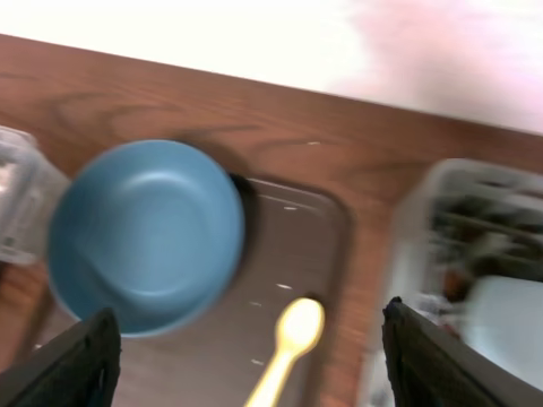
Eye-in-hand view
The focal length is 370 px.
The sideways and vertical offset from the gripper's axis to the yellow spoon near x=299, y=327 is 5.1cm right and 18.5cm down.
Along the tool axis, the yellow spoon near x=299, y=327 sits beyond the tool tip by 19.9cm.
